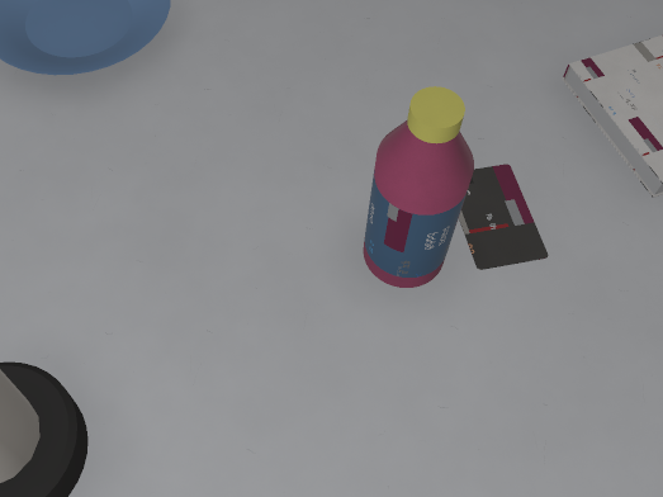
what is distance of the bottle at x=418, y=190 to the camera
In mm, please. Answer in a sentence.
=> From where the picture was taken, the bottle at x=418, y=190 is about 439mm away.
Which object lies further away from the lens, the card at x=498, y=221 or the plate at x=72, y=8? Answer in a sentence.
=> Seen from the camera, of the card at x=498, y=221 and the plate at x=72, y=8 the further one is the plate.
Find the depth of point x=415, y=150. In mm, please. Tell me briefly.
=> The camera is separated from point x=415, y=150 by 428mm.
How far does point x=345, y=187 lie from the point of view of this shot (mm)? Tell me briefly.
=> The camera's distance to point x=345, y=187 comes out to 577mm.
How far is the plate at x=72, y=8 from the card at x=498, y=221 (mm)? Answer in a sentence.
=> In the real scene, the plate at x=72, y=8 and the card at x=498, y=221 are separated by 411mm, point to point.
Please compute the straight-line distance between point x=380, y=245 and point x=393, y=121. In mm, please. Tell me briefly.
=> Point x=393, y=121 lies at a distance from point x=380, y=245 of about 150mm.
